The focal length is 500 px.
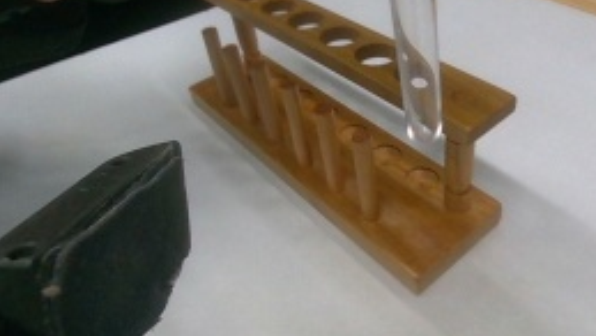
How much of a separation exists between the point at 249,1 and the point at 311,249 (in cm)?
17.8

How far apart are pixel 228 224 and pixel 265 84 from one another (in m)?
0.085

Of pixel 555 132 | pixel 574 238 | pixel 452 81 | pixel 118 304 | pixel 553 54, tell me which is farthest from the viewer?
pixel 553 54

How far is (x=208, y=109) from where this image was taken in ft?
1.243

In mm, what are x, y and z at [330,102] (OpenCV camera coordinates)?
(23, -46, 348)

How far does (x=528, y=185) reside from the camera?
11.18 inches

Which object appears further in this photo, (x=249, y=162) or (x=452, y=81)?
(x=249, y=162)

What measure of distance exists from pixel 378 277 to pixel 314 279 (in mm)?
33

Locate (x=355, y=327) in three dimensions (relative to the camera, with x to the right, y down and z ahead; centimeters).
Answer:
(2.8, 7.5, 24.0)

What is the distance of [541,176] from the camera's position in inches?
11.30

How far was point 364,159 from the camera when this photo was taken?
238mm

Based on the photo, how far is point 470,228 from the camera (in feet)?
0.822

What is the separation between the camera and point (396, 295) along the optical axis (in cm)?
24.8

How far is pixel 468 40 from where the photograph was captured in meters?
0.415

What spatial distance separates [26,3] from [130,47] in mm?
260

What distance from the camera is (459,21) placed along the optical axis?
44.0cm

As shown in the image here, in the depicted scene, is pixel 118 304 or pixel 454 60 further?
pixel 454 60
